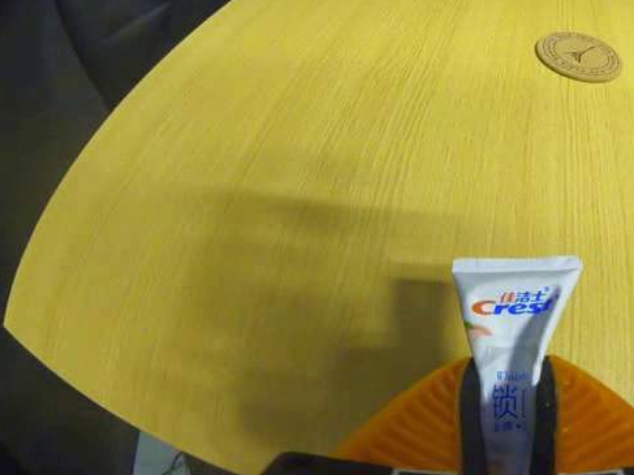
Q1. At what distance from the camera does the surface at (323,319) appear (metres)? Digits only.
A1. 0.235

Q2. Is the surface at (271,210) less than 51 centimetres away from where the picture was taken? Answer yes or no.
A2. Yes

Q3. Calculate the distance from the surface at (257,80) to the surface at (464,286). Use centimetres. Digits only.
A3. 31.8

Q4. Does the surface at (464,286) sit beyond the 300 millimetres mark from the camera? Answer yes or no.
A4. No

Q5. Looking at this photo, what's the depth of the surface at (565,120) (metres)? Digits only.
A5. 0.273

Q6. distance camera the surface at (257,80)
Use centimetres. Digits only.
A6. 36.4

